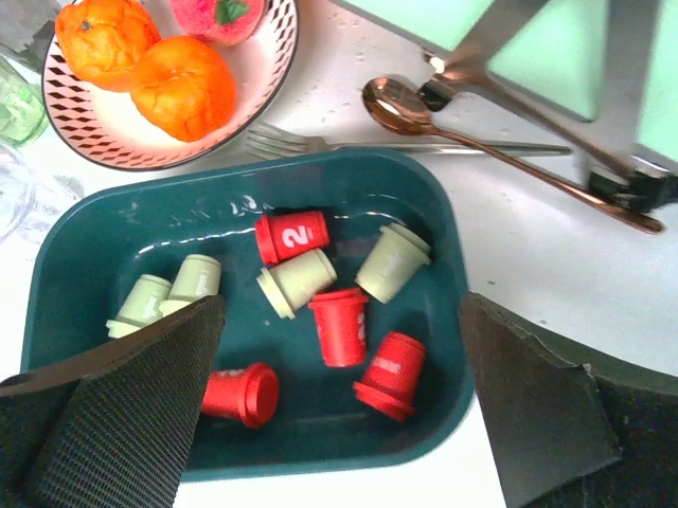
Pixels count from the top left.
Q1. A horizontal scan of the image sees the steel fork at [291, 141] before the polished copper-toned spoon at [394, 104]. At which edge, right or left, does the scan finish?
A1. right

Q2. If this photo were flipped left-to-right, would the coffee capsules at [291, 236] be to the right or left of the polished copper-toned spoon at [394, 104]?
A2. right

Q3. Sweeping upward from the bottom border of the picture, would the steel fork at [291, 141] be reached before the coffee capsules at [291, 236]?
A3. no

